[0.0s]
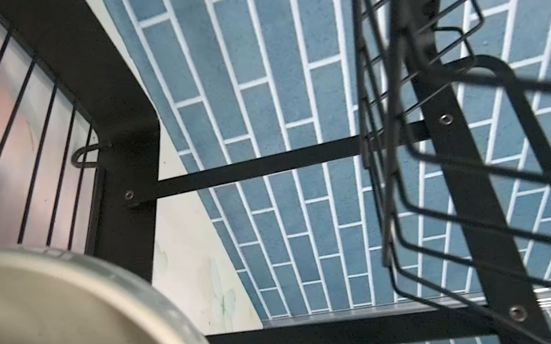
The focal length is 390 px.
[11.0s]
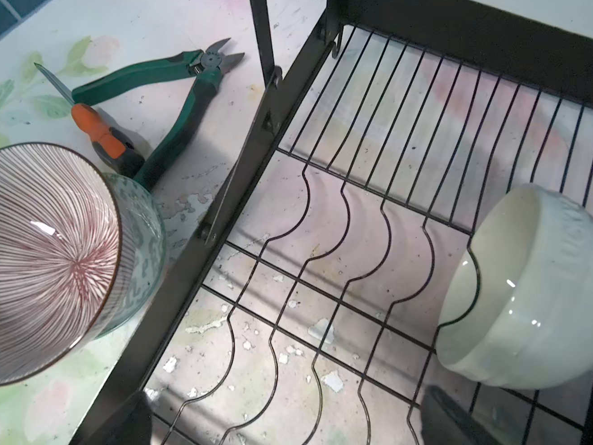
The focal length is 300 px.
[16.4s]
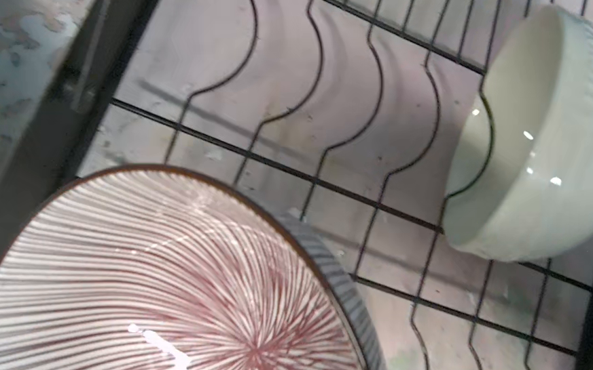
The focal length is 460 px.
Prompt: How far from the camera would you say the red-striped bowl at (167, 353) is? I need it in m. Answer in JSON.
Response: {"result_m": 0.155}

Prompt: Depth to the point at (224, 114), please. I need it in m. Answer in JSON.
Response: {"result_m": 0.255}

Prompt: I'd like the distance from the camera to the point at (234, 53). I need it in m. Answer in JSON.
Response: {"result_m": 0.258}

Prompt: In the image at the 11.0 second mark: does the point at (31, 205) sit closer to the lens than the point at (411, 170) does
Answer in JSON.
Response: {"result": true}

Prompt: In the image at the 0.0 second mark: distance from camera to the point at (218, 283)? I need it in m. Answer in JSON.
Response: {"result_m": 0.531}

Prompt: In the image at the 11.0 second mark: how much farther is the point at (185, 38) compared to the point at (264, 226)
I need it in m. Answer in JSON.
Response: {"result_m": 0.075}

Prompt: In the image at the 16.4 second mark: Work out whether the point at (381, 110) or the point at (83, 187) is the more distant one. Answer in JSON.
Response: {"result": "point at (381, 110)"}

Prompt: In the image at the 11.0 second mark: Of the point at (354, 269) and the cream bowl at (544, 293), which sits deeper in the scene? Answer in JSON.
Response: {"result": "point at (354, 269)"}

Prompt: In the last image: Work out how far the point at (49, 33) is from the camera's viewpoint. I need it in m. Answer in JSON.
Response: {"result_m": 0.256}

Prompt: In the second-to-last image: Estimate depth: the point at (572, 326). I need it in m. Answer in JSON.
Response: {"result_m": 0.139}

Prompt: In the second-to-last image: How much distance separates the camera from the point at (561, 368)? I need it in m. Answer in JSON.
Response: {"result_m": 0.148}

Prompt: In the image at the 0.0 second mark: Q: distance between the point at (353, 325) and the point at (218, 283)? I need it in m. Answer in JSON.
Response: {"result_m": 0.387}

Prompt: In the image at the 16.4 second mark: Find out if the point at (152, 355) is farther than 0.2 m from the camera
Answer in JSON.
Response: {"result": false}

